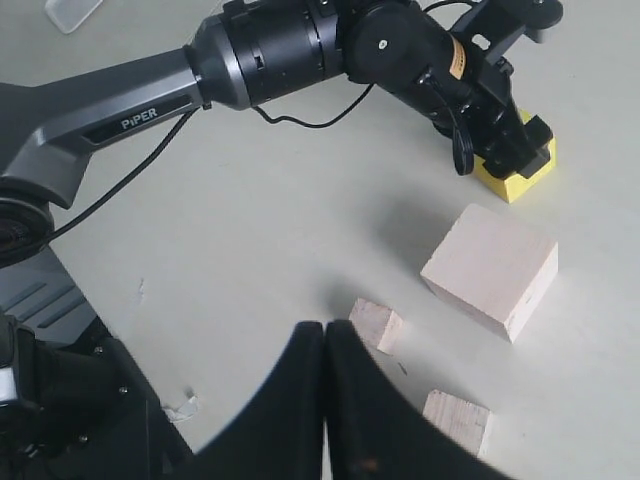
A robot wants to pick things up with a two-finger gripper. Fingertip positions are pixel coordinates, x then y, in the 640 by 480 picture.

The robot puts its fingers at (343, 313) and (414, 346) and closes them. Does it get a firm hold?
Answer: Yes

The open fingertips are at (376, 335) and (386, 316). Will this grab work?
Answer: No

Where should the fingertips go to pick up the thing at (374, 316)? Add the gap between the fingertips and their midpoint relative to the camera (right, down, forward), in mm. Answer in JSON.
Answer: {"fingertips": [[365, 347], [395, 302]], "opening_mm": 55, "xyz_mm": [64, 106, 505]}

